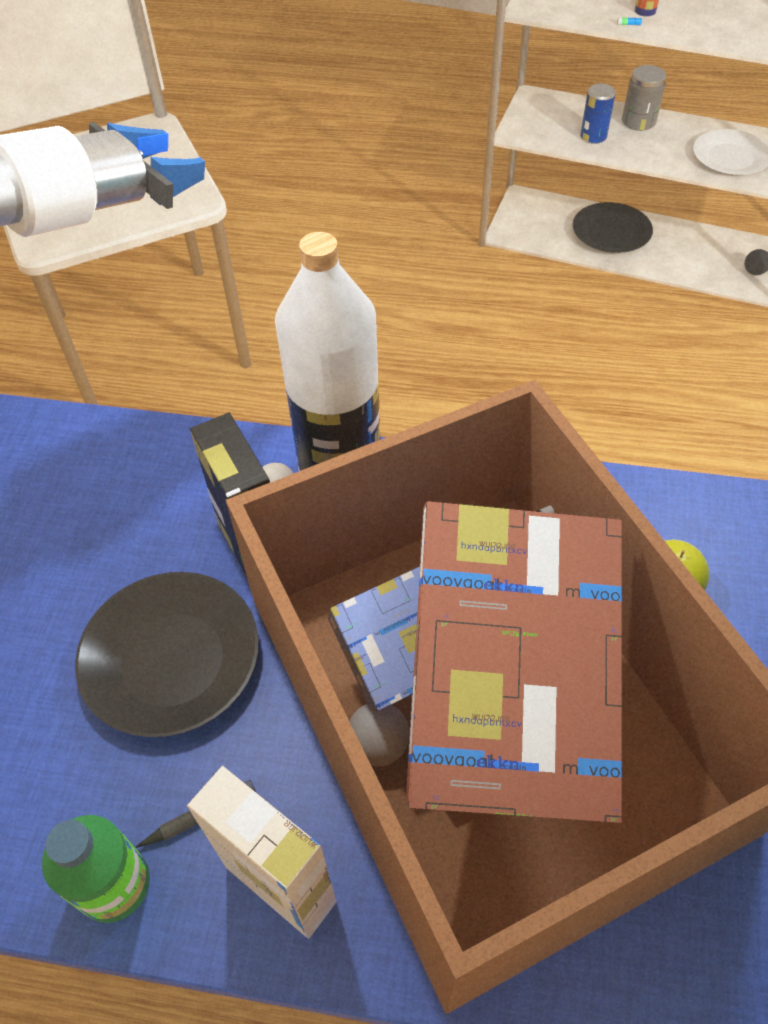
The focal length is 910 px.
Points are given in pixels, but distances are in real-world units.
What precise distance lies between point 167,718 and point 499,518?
35.2 centimetres

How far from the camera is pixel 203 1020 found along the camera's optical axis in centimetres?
144.3

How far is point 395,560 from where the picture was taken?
92.0 centimetres

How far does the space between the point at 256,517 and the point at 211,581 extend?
0.452ft

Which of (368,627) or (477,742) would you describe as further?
(368,627)

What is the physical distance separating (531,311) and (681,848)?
1.922 m

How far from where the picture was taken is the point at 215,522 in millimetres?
955

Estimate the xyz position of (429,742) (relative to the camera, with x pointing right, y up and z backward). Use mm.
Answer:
(33, -168, -665)

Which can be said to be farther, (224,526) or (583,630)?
(224,526)

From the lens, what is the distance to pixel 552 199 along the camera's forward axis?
260.9 cm

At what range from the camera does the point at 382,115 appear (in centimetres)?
288.7

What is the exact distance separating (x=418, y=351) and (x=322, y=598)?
4.846ft

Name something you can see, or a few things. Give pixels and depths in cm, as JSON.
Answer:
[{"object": "book", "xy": [518, 665], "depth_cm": 68.6}, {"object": "bottle", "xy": [328, 357], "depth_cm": 77.3}]

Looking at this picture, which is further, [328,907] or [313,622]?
[313,622]

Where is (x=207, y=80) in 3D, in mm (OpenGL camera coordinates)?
(-585, 1431, -3027)

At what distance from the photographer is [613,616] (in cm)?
70.3

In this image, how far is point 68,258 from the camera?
71.64 inches

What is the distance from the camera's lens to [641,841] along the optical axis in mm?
757
